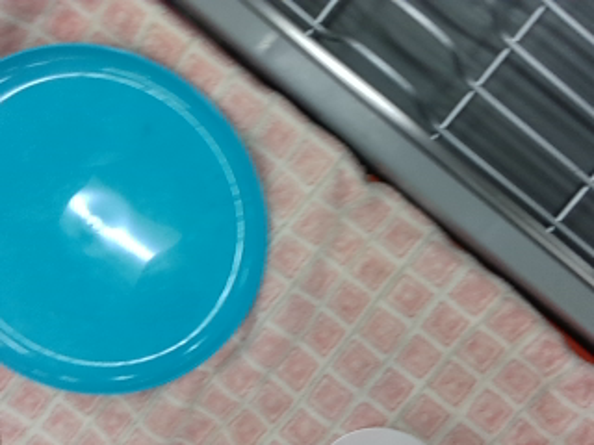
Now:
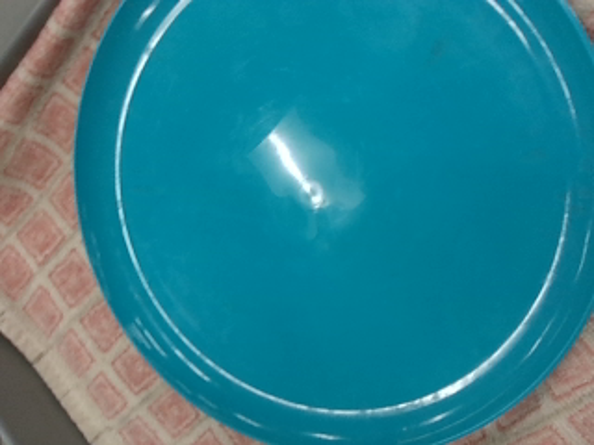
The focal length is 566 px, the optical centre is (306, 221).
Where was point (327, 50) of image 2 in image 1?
[84, 133]
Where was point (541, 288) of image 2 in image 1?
[239, 250]
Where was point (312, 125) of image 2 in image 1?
[84, 180]
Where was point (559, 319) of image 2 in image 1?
[251, 264]
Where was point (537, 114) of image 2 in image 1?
[213, 153]
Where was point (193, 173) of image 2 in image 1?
[8, 226]
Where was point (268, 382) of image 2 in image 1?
[91, 356]
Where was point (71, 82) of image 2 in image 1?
out of view
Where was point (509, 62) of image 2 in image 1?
[192, 127]
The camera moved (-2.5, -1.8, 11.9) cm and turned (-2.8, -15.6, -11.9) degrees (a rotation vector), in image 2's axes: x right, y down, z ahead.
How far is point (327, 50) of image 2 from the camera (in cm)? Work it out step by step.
In image 1: (84, 133)
Lens distortion: small
Without the rotation = (84, 133) rotated by (2.8, 15.6, 11.9) degrees = (270, 84)
Parallax in x = 270 - 327 = -57 px
Pixels from centre = 270 - 306 = -36 px
Depth = (focal length * move right - pixels from centre * move ahead) / parallax = (566 * (-2.5) - (-36) * 11.9) / (-57) = (-1415 - (-428.4)) / (-57) = -986.6 / (-57) = 17.3 cm
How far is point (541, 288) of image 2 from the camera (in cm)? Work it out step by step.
In image 1: (239, 250)
Lens distortion: small
Without the rotation = (239, 250) rotated by (2.8, 15.6, 11.9) degrees = (391, 224)
Parallax in x = 391 - 541 = -150 px
Pixels from centre = 391 - 306 = 85 px
Depth = (focal length * move right - pixels from centre * move ahead) / parallax = (566 * (-2.5) - 85 * 11.9) / (-150) = (-1415 - 1011.5) / (-150) = -2426.5 / (-150) = 16.2 cm
